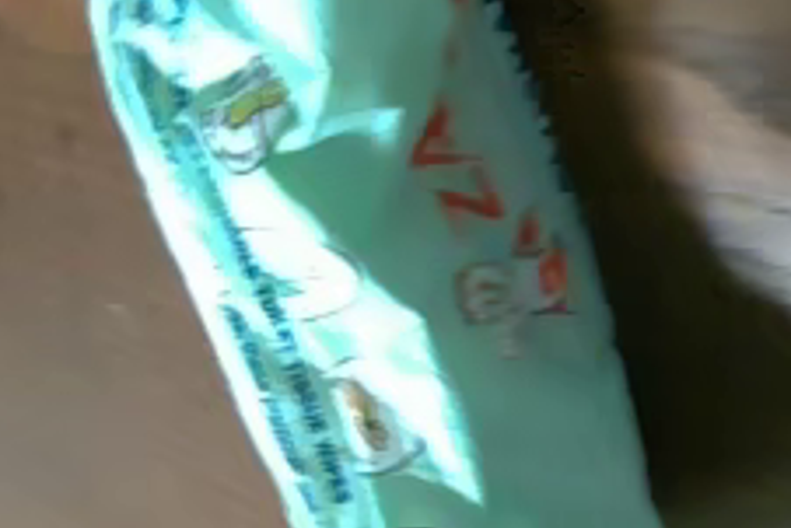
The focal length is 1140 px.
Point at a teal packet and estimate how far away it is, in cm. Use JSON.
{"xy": [316, 89], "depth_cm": 9.3}
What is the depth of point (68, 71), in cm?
19.2
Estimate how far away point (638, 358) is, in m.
0.137
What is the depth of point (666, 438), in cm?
14.1
